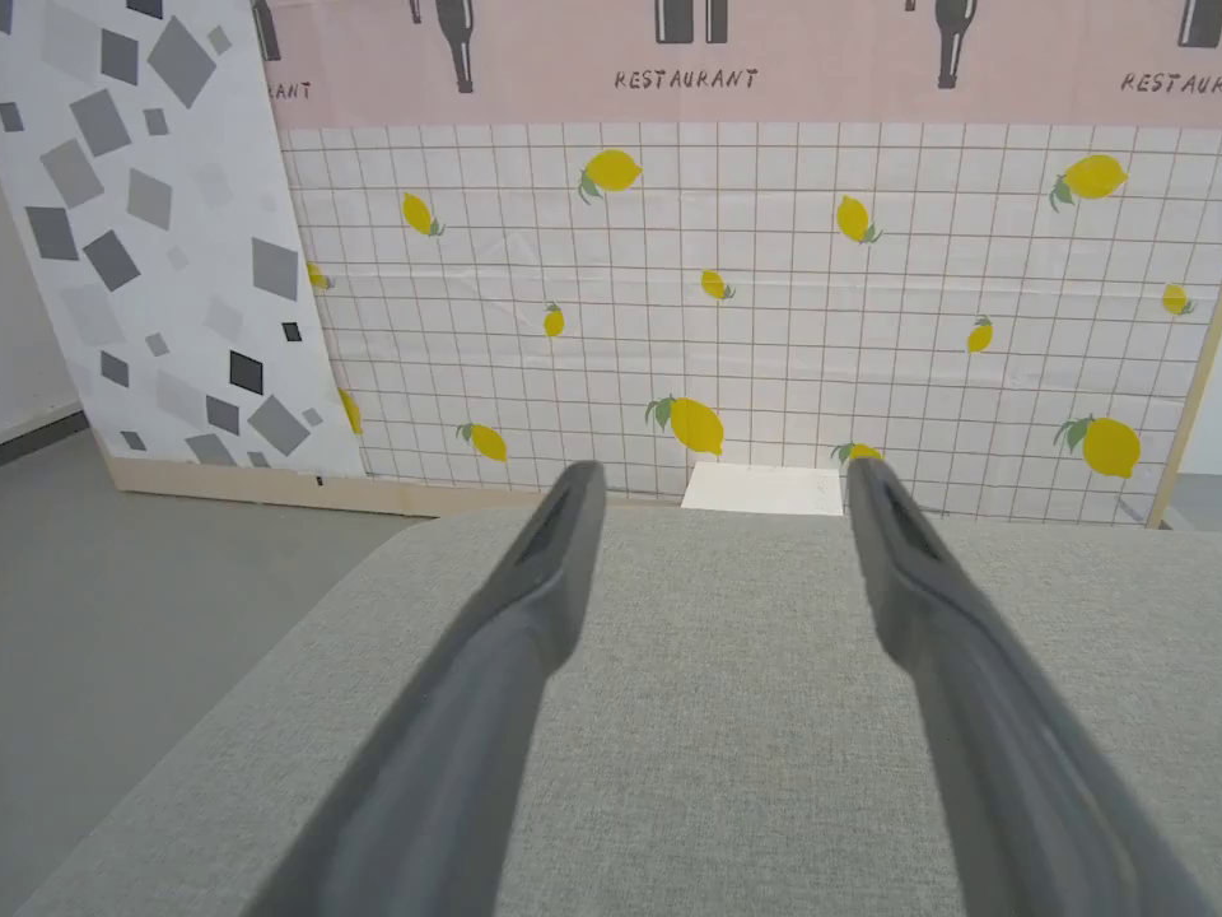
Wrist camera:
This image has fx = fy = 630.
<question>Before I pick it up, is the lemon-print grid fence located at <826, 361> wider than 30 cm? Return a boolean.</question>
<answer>True</answer>
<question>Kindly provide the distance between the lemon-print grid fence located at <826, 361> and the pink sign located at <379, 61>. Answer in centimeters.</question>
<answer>Roughly 70.1 cm.</answer>
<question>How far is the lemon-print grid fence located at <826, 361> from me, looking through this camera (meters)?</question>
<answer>Roughly 0.881 m.</answer>
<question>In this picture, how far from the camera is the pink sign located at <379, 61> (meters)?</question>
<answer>Roughly 0.793 m.</answer>
